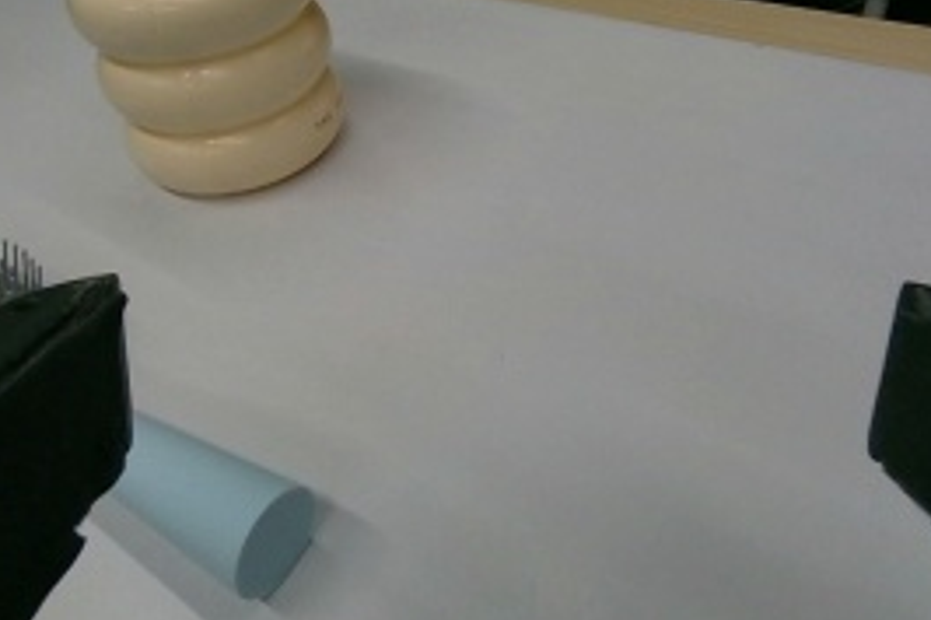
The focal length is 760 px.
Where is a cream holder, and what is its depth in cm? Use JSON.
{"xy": [194, 8], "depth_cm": 28.4}
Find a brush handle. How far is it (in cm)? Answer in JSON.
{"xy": [229, 513], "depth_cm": 19.1}
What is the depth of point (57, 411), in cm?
7.3
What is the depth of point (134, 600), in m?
0.204
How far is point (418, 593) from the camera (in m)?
0.195
